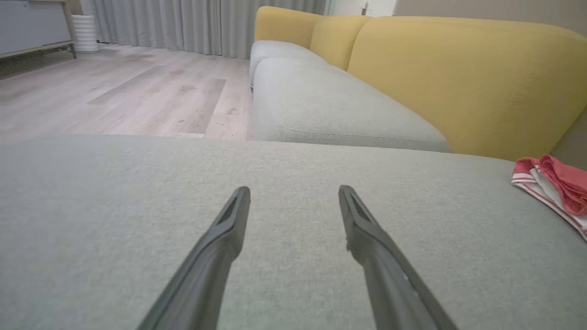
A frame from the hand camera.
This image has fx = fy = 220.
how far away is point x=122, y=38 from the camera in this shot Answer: Estimated at 289.1 cm.
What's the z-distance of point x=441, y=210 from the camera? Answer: The camera is 27.0 cm from point x=441, y=210.
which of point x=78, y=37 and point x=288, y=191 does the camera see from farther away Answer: Point x=78, y=37, I'd say.
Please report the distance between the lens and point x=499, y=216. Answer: It's about 28.1 cm away.
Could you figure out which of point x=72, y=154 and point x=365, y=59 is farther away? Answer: Point x=365, y=59, it's more distant.
